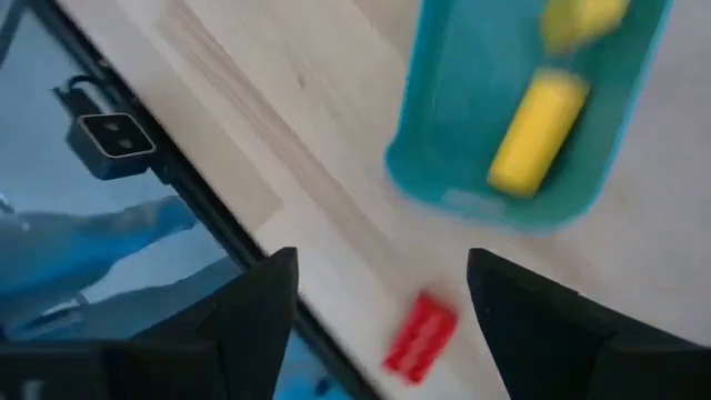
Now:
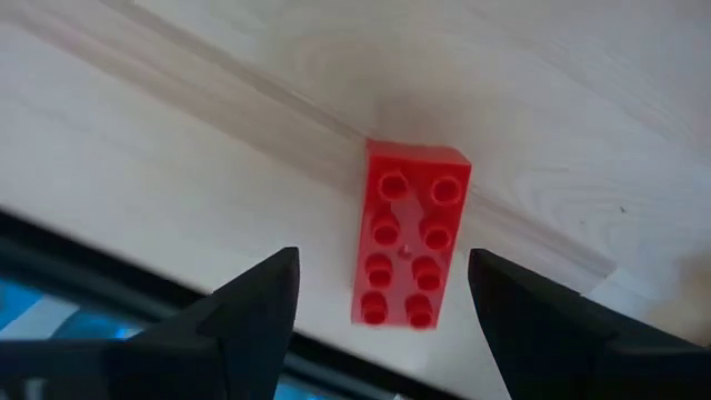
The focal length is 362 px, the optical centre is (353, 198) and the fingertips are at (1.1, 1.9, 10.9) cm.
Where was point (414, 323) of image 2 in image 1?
[412, 376]
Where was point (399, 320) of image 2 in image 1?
[405, 371]
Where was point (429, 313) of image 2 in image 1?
[420, 374]
